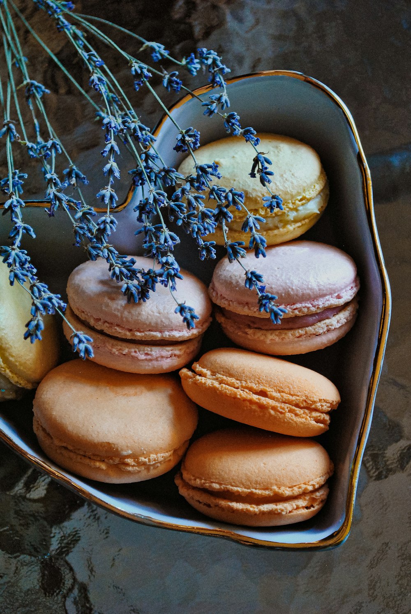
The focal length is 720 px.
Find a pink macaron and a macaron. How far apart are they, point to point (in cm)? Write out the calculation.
Pink macaron: at (296, 291), depth ≈ 20.2 cm
Macaron: at (111, 421), depth ≈ 20.7 cm
Gap in the image plane ≈ 6.5 cm
Depth gap = 20.7 − 20.2 = 0.5 cm
Total distance = √(gap in the image plane² + depth gap²) = √(6.5² + 0.5²) = 6.5 cm
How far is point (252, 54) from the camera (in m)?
0.246
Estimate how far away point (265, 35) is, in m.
0.246
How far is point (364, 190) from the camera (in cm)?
20.9
